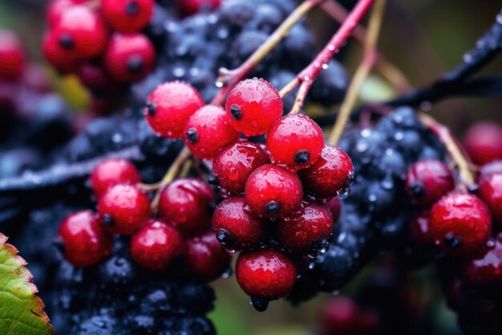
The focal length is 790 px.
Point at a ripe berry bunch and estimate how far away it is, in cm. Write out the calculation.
Pixel: (257, 177)
Edge pixels: (184, 83), (301, 261)
Span in the image = √((301 - 184)² + (261 - 83)²) = 213 px
Real span ≈ 3.0 cm
Depth = focal length × real span / span in the image = 790 × 3.0 / 213 = 11.1 cm
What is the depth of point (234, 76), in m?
0.124
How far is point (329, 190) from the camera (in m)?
0.110
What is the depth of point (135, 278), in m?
0.124
